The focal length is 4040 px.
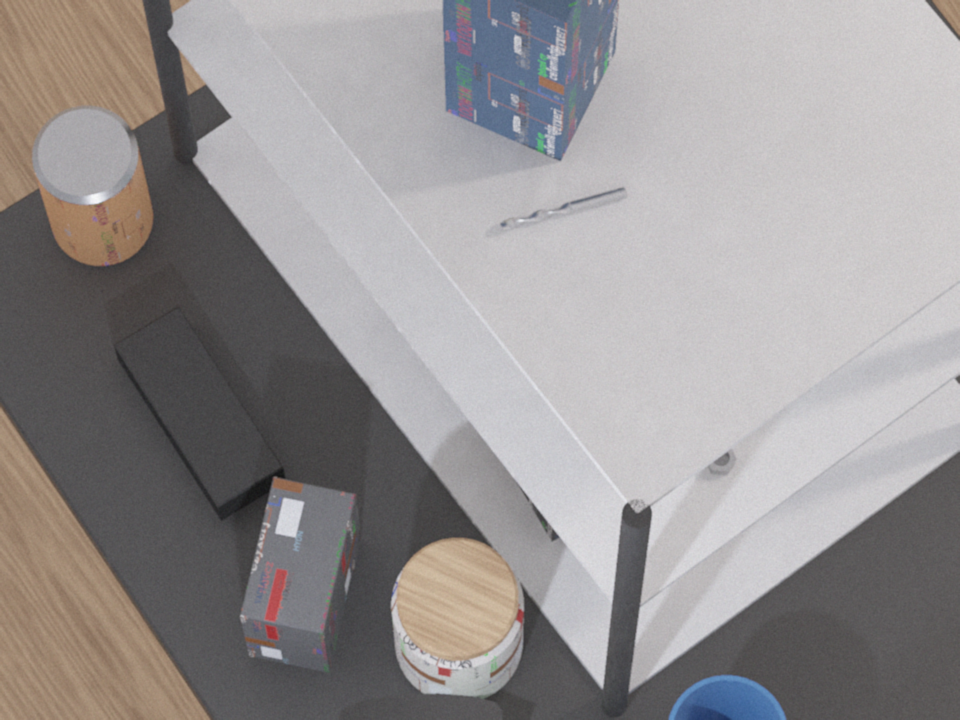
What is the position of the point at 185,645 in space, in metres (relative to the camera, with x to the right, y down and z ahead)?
(-0.185, 0.179, 2.536)

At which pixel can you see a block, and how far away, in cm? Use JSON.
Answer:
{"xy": [199, 413], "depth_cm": 254.9}

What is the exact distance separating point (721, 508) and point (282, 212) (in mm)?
430

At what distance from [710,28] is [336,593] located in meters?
0.471

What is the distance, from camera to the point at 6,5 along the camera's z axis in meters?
3.669

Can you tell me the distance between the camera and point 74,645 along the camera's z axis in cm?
348.1

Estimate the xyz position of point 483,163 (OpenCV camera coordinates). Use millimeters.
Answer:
(2, -106, 2175)

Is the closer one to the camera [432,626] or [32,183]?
[432,626]

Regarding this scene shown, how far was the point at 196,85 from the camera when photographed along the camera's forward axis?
11.954 ft

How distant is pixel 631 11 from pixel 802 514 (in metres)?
0.470

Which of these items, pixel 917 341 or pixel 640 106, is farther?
pixel 917 341

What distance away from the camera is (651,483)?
6.951ft

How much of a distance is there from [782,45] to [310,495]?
1.491 feet

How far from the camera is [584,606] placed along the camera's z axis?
2536 millimetres

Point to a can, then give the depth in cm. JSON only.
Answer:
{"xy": [93, 185], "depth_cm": 250.2}

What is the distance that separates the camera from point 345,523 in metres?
2.456

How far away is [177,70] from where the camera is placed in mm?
2490

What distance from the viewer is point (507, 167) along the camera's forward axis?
2175 mm

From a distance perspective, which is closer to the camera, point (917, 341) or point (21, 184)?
point (917, 341)
